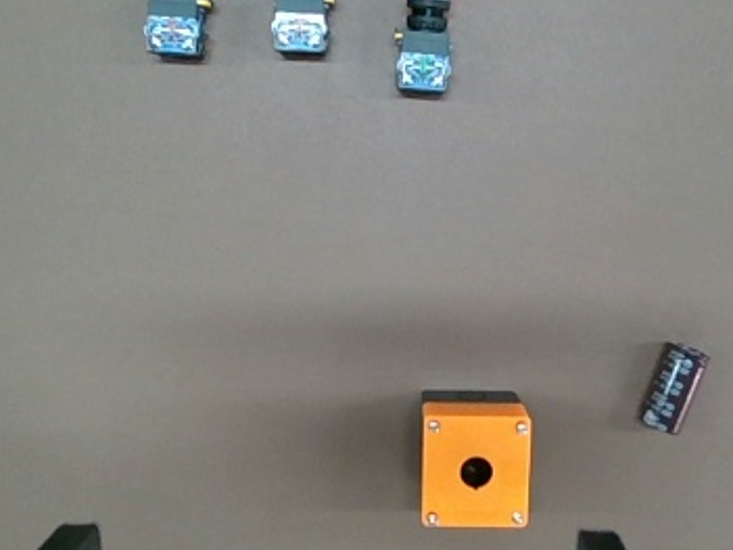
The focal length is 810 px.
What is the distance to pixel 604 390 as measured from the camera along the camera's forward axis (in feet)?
1.962

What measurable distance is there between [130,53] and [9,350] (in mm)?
236

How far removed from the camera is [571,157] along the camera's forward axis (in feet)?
1.879

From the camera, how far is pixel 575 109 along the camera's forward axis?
568mm

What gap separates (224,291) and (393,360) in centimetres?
13.4

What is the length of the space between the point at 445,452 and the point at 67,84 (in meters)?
0.369

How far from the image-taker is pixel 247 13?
0.566 meters

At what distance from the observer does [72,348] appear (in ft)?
1.994

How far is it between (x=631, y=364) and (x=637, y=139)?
0.545 ft

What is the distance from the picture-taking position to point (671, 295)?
0.585m

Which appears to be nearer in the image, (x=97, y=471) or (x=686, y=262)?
(x=686, y=262)

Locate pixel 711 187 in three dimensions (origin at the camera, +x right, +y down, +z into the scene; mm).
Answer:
(250, -64, 572)

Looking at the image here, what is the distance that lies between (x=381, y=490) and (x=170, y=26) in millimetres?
366

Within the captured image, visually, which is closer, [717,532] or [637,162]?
[637,162]

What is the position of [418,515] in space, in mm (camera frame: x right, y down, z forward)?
(40, 183, 618)

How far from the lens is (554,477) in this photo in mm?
610

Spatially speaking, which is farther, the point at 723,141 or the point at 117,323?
the point at 117,323

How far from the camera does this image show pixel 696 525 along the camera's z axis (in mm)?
611

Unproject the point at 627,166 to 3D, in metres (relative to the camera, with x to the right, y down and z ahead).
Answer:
(0.188, -0.078, 0.572)

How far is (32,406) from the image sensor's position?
0.616m

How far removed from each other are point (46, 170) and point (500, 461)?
0.380 m
